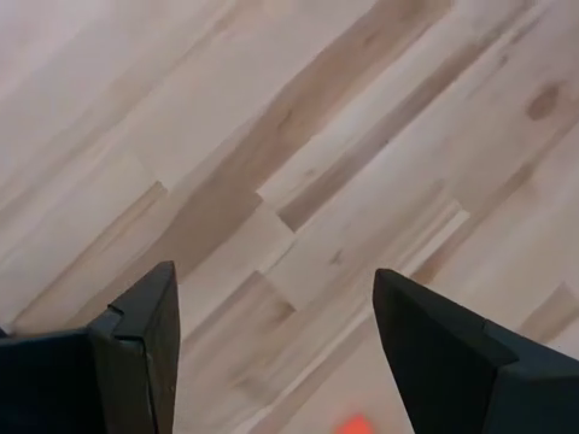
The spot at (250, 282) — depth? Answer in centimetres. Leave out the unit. 29.5
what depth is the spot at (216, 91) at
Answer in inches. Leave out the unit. 11.5
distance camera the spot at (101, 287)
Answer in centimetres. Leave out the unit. 28.2
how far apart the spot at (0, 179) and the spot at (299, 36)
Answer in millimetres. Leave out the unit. 246
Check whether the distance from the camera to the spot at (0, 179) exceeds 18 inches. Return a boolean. False
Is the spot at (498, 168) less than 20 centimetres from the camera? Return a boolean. False
